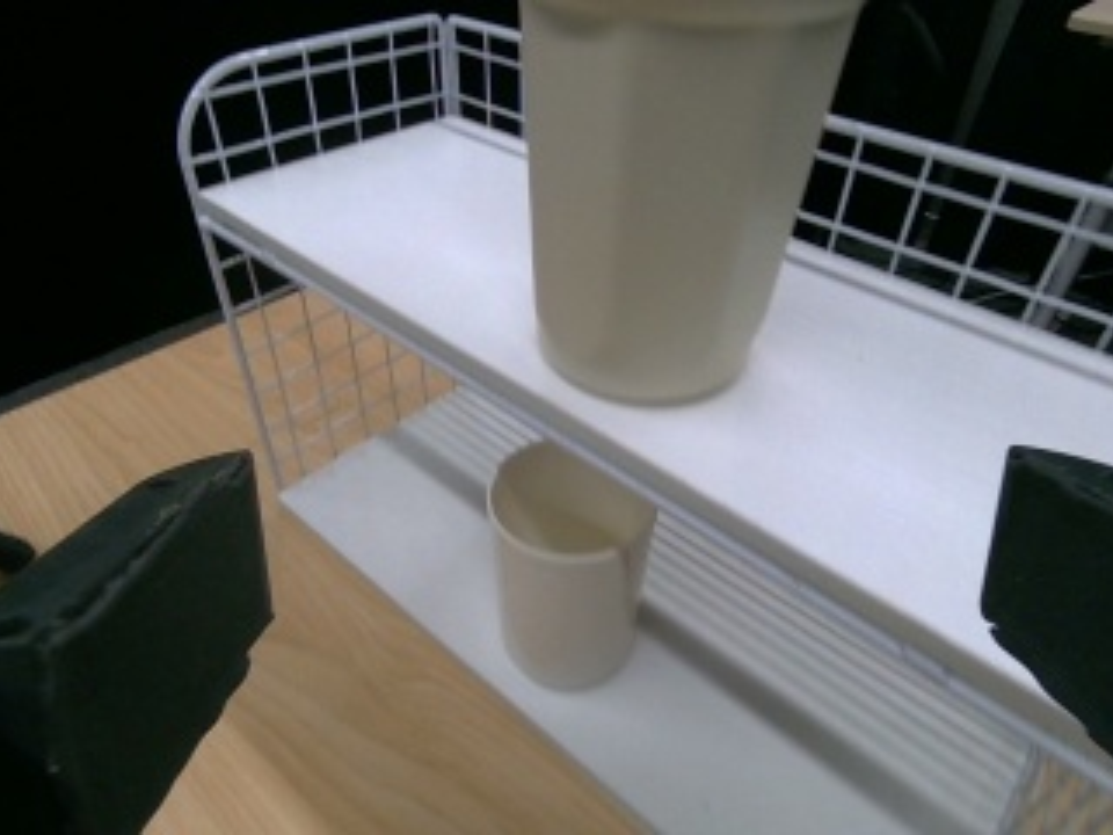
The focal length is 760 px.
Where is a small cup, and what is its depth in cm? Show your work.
Pixel: (568, 582)
Edge pixels: (495, 556), (642, 581)
Span in pixels = sqrt((642 - 495)**2 + (581 - 556)**2) = 149 px
True span ~ 6.3 cm
Distance from the camera = focal length * true span / span in pixels = 760 * 6.3 / 149 = 32.1 cm
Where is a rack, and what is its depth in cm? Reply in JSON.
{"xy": [342, 193], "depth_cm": 33.4}
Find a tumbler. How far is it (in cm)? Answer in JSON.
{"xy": [673, 193], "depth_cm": 18.2}
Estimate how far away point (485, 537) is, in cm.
43.3
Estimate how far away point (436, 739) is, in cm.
35.7
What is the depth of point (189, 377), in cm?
56.6
